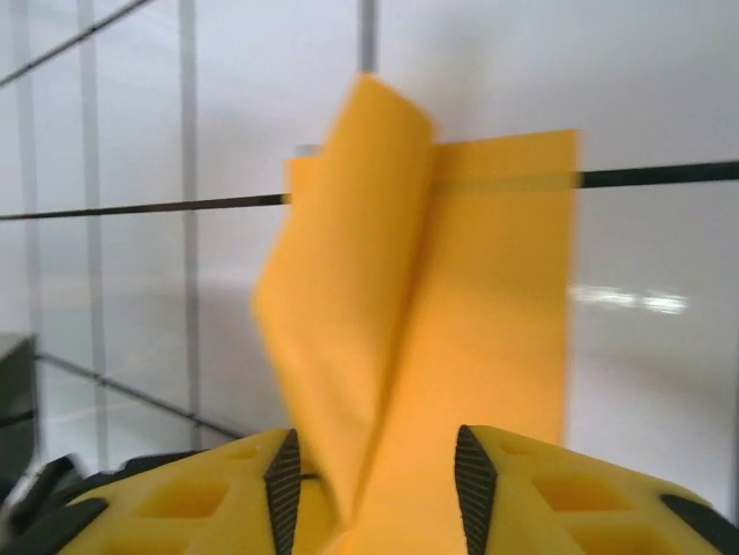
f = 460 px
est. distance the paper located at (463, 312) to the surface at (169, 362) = 160 mm
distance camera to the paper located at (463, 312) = 129 mm
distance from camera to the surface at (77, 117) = 265 mm
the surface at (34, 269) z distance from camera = 323 mm
